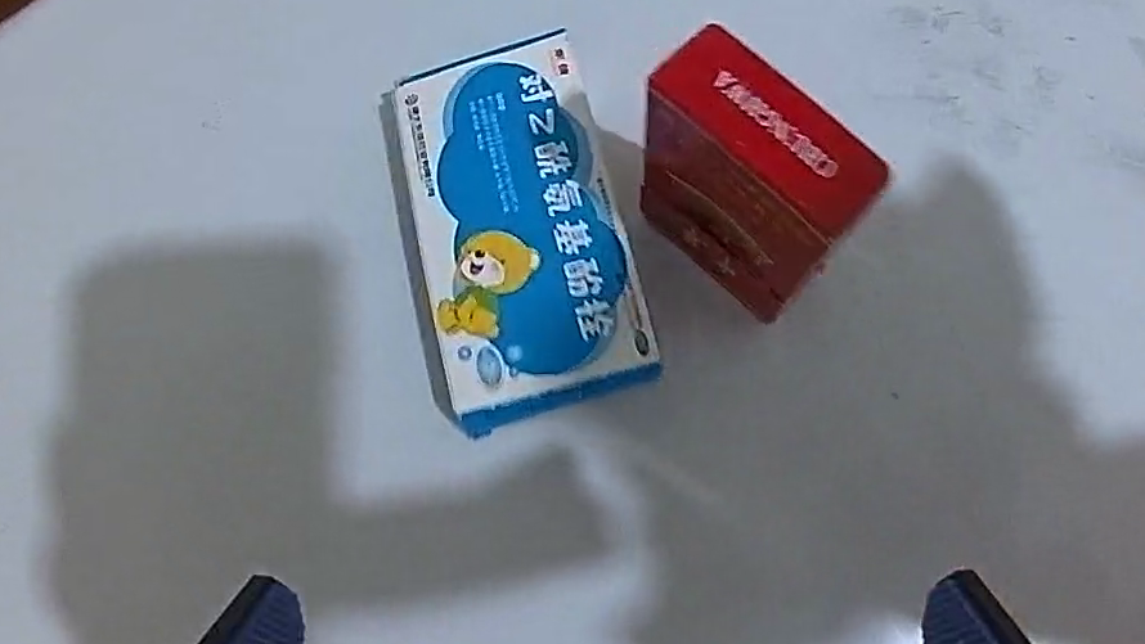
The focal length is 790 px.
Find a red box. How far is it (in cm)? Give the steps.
Position in the image: (755, 176)
Edges: (649, 90), (830, 247)
Size in pixels = √((830 - 649)² + (247 - 90)²) = 240 px
True size ≈ 5.3 cm
Depth = focal length · true size / size in pixels = 790 · 5.3 / 240 = 17.4 cm
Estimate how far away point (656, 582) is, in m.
0.229
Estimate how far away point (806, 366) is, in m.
0.240
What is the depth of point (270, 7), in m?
0.267
